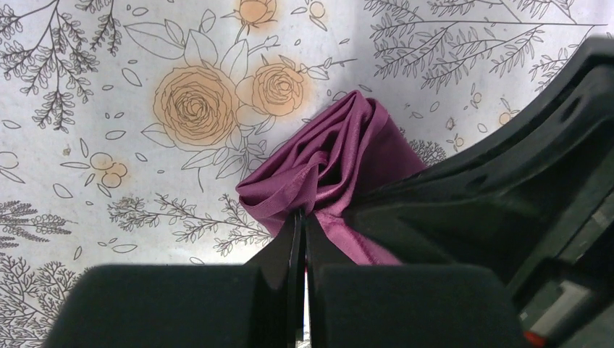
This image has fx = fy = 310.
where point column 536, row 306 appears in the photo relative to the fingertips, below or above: below
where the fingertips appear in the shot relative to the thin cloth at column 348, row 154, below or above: below
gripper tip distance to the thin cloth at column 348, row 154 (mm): 36
